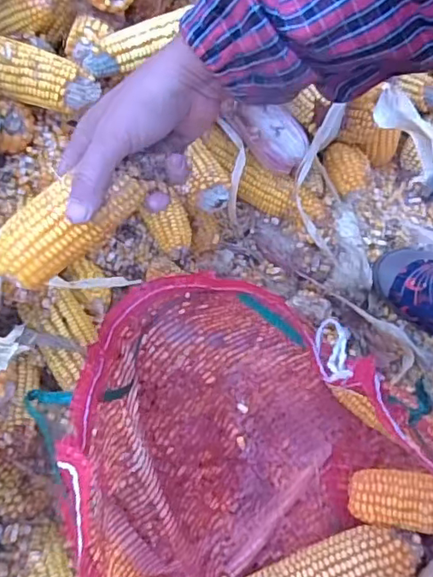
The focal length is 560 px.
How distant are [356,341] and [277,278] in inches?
4.11

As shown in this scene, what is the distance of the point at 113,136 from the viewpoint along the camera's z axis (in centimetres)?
32.3

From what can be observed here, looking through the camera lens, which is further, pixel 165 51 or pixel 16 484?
pixel 16 484

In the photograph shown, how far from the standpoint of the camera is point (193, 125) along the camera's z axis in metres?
0.359

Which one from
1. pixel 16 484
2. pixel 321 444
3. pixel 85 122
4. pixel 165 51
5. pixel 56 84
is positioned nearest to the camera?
pixel 165 51

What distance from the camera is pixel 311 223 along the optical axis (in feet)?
1.975

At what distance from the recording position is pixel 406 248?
2.094 ft

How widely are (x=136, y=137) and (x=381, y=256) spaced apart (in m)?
0.391

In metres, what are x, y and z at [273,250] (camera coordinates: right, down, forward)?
(0.063, -0.043, 0.629)

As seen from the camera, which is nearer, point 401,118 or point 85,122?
point 85,122

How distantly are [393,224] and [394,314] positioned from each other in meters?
0.110

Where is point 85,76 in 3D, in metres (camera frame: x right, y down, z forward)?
(-0.110, -0.179, 0.451)

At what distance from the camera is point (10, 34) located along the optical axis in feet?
1.607

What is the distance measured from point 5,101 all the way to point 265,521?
0.446 metres

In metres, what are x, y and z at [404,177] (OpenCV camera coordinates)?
(0.231, -0.138, 0.693)

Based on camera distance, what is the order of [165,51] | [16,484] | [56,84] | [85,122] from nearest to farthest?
1. [165,51]
2. [85,122]
3. [56,84]
4. [16,484]

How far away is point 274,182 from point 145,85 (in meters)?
0.304

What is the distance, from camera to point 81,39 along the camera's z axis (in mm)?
475

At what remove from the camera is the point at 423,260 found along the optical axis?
628 mm

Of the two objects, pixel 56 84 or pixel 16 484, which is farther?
pixel 16 484

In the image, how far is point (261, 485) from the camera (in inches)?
22.03

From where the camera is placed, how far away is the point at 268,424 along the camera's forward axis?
57.6cm

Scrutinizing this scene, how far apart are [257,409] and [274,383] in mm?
33
